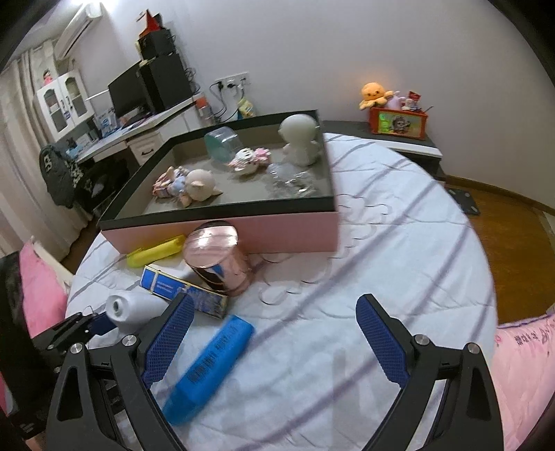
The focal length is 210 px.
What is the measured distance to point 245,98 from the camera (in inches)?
46.65

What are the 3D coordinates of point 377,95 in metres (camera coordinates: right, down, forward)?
(0.541, -0.736, 0.830)

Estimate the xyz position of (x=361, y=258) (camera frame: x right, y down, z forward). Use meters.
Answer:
(0.075, 0.018, 0.171)

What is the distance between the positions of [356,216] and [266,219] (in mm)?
98

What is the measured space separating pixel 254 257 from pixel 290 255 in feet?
0.109

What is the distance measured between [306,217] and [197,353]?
136 mm

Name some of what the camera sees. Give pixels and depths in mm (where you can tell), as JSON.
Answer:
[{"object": "rose-gold tin", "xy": [219, 258], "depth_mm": 144}, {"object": "pink tray", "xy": [278, 229], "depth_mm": 171}, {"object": "pink pillow", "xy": [527, 368]}, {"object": "teal lid", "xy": [219, 142], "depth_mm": 294}]

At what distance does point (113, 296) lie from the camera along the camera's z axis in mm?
131

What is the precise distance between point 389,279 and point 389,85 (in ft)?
4.326

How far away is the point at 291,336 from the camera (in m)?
0.142

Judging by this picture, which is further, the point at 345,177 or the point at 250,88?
the point at 250,88

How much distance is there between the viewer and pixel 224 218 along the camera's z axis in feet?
0.551

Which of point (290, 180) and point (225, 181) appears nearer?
point (290, 180)

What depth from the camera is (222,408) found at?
0.364 feet

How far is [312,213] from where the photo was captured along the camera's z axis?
0.154 m

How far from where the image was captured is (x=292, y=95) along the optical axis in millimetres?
1115

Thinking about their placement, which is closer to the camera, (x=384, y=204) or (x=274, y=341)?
(x=274, y=341)

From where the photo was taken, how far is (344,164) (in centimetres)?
26.7
